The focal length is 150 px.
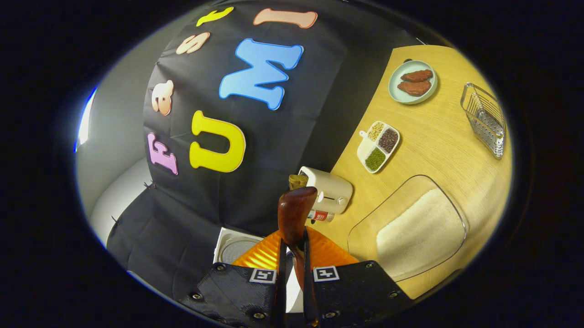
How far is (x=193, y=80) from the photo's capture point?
47.4 cm

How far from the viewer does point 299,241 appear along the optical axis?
0.353 feet

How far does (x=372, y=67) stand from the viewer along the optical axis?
402mm

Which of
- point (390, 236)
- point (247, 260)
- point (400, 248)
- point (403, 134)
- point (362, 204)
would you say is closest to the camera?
point (247, 260)

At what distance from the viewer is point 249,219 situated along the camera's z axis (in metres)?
0.905

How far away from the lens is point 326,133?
0.605 metres

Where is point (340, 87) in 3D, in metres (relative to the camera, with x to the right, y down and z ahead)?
(0.186, -0.357, 0.483)

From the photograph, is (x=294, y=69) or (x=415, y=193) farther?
(x=294, y=69)

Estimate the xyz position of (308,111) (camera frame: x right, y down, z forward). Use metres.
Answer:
(0.063, -0.253, 0.561)

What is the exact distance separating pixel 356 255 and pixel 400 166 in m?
0.317

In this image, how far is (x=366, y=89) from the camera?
47.4cm

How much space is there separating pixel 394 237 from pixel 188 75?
1076mm

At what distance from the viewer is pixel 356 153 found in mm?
560

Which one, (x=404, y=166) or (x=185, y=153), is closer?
(x=404, y=166)

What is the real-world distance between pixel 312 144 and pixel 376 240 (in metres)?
0.496

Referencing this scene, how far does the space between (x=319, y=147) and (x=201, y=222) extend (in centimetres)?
104.0

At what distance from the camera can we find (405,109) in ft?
1.071
